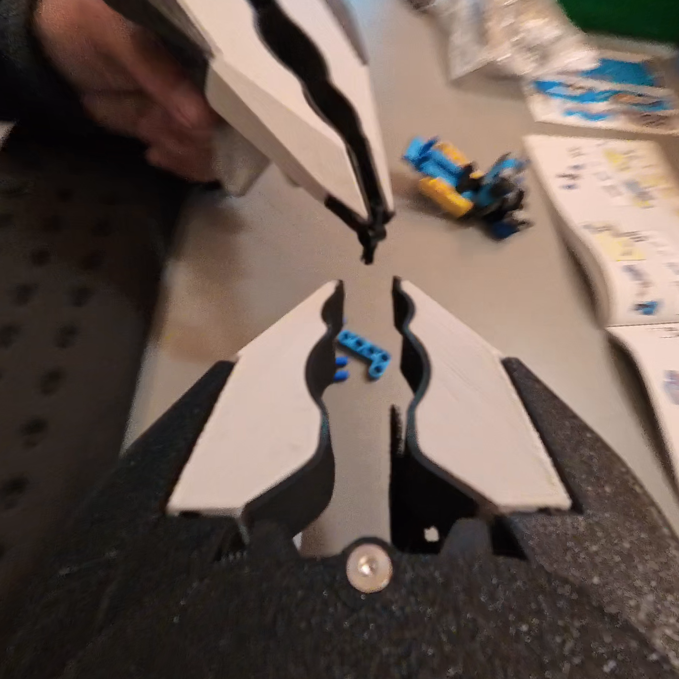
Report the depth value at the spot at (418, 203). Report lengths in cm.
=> 27
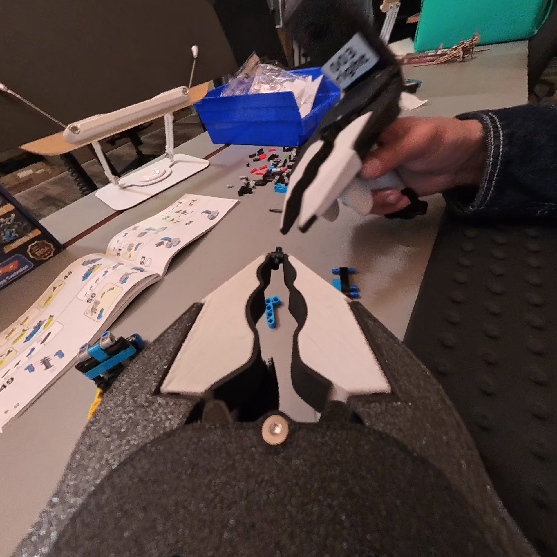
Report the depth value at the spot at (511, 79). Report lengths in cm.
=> 59
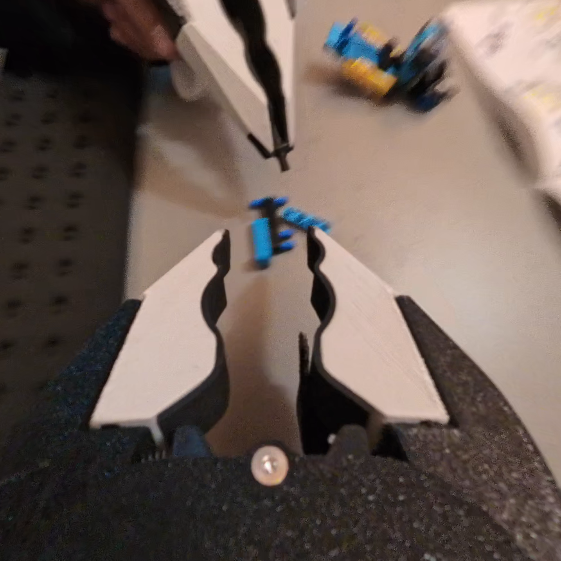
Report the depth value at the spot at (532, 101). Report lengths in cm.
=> 22
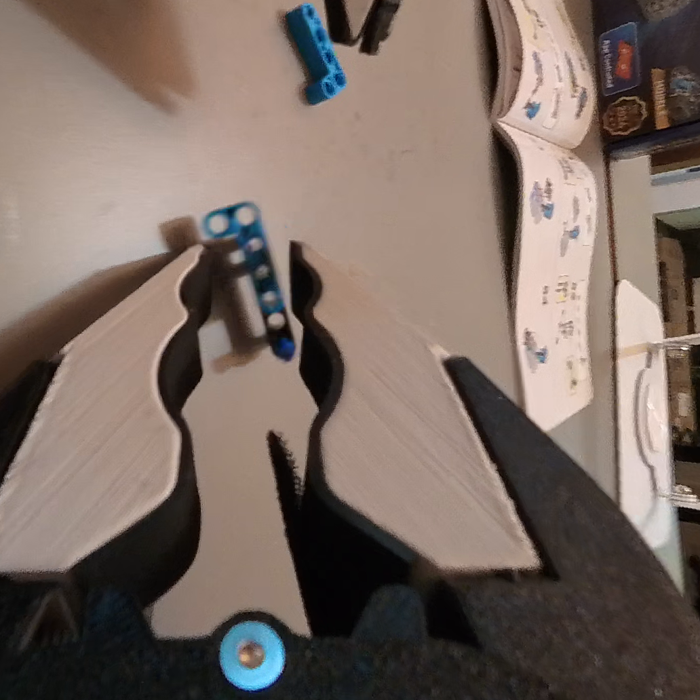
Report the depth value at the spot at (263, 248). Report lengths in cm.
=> 14
